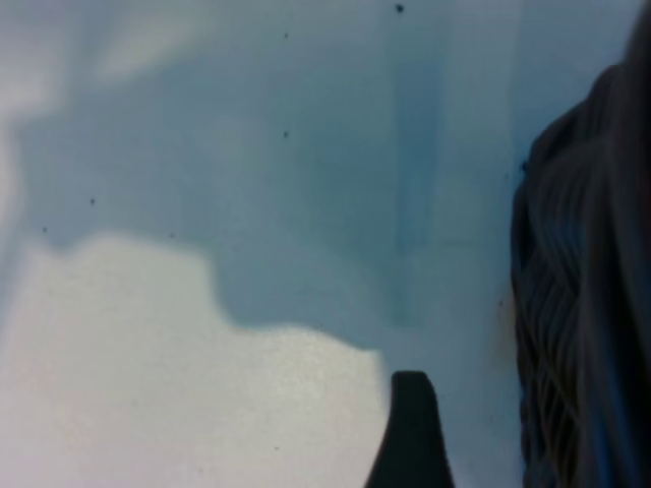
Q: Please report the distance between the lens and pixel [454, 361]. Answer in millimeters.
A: Around 138 millimeters.
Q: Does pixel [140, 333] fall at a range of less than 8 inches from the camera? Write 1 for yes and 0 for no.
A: 1
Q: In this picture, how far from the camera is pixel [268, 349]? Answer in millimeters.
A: The depth is 133 millimeters.
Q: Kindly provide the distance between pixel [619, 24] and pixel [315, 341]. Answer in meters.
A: ~0.101 meters
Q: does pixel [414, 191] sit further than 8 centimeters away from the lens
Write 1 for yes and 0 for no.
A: 1
